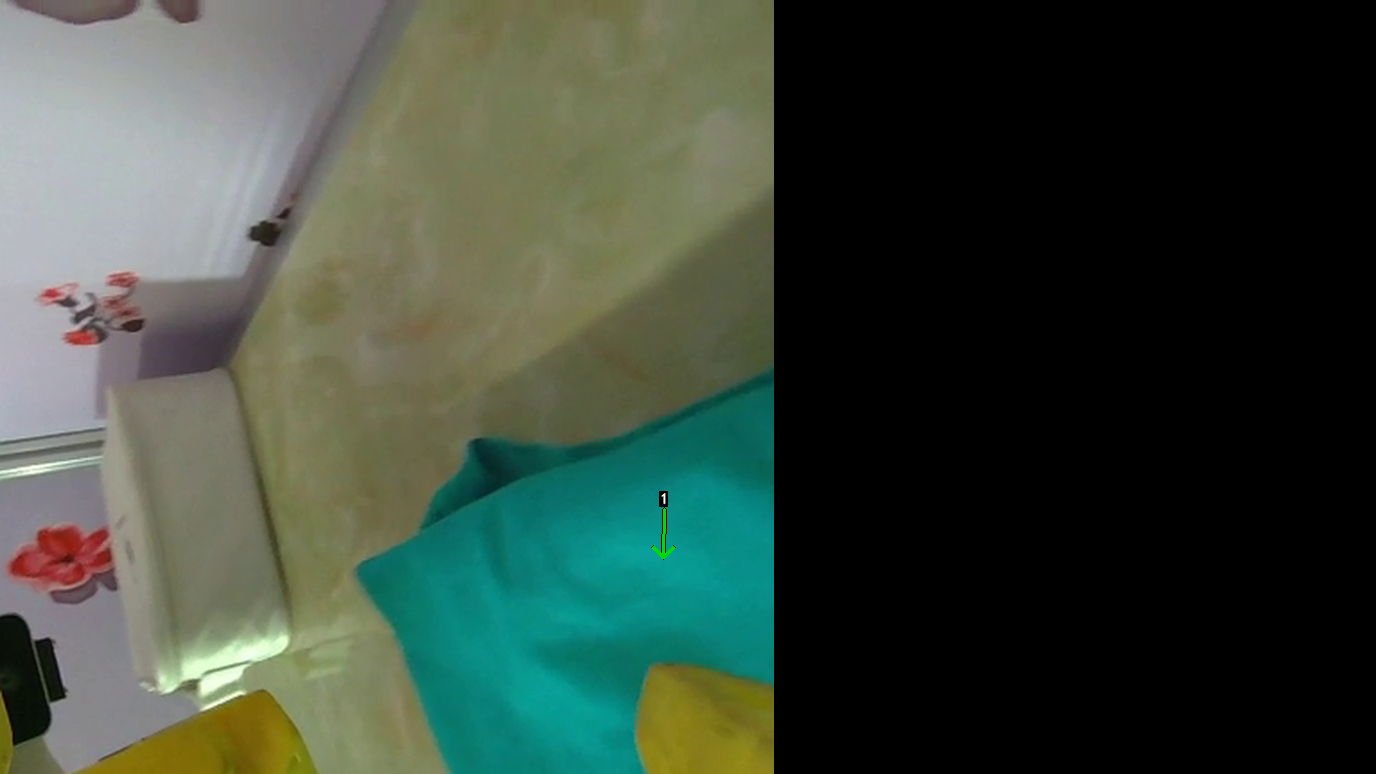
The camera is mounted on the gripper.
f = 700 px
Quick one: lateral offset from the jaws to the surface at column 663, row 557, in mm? 64 to the right
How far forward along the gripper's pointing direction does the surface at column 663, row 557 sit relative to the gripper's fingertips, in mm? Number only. 38
